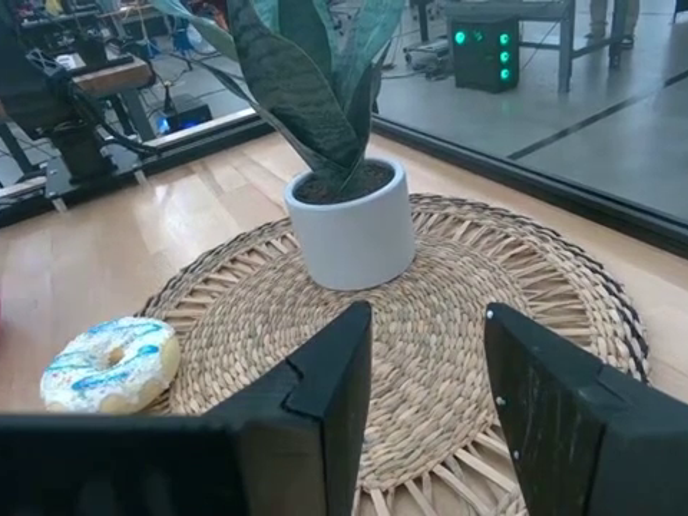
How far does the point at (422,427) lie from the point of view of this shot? 9.9 in
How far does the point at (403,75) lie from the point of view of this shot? 146.7 in
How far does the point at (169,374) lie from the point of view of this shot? 12.6 in
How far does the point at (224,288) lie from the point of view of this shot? 16.3 in
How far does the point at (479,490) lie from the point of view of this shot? 8.6 in
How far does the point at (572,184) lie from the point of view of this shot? 16.0 in
